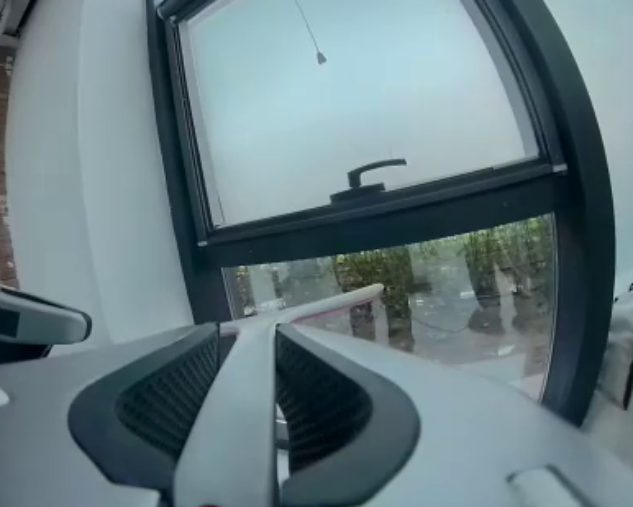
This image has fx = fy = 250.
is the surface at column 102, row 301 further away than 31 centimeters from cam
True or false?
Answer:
true
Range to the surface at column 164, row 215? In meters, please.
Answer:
around 0.568 meters
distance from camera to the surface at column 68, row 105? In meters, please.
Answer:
around 0.318 meters
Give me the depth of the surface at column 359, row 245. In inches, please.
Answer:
around 20.7 inches
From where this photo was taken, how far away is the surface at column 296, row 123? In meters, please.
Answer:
around 0.562 meters
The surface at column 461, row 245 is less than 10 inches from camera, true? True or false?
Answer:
false
